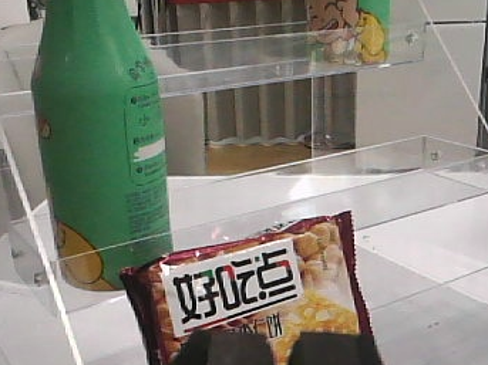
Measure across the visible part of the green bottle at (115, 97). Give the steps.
True size ≈ 6.5 cm
Endpoints: (33, 108), (160, 92)
Apparent size = √((160 - 33)² + (108 - 92)²) = 128 px
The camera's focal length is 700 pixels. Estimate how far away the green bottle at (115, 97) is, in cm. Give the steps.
Distance = focal length · true size / apparent size = 700 · 6.5 / 128 = 35.5 cm
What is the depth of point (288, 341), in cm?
38.5
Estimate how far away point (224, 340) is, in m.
0.109
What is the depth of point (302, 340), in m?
0.107
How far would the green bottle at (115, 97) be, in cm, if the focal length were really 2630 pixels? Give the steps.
Distance = focal length · true size / apparent size = 2630 · 6.5 / 128 = 133.6 cm
